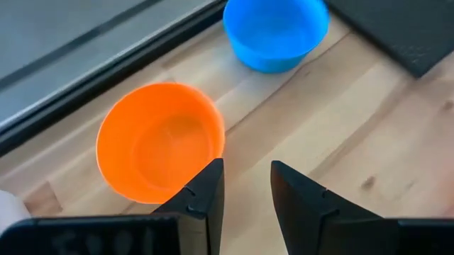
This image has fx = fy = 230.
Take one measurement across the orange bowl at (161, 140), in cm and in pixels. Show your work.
Physical size ≈ 12.1 cm
Opposite edges: (106, 180), (207, 97)
Size in pixels = sqrt((207 - 106)^2 + (180 - 97)^2) = 131 px
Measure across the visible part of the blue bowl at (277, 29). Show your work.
Physical size ≈ 10.8 cm
Opposite edges: (228, 36), (323, 36)
Size in pixels = 323 - 228 = 95 px
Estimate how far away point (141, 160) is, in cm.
25.1
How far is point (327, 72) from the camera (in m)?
0.29
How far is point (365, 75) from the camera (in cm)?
28.9
